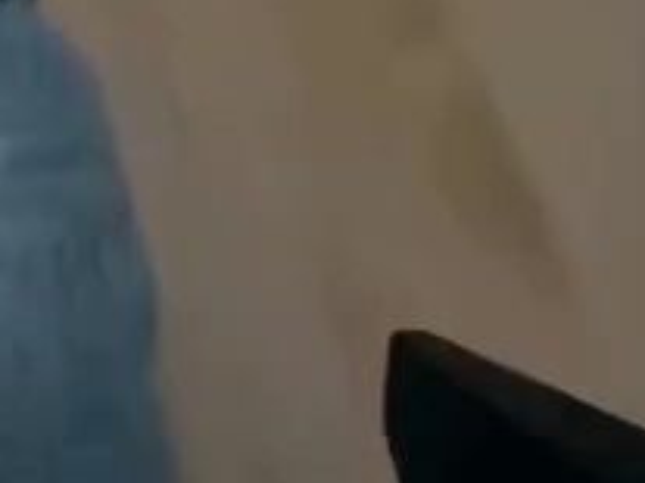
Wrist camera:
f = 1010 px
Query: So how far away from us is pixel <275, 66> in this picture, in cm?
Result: 21.1
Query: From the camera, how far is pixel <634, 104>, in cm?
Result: 22.5
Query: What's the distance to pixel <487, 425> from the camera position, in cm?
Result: 9.3
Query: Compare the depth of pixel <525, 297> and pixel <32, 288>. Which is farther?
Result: pixel <525, 297>
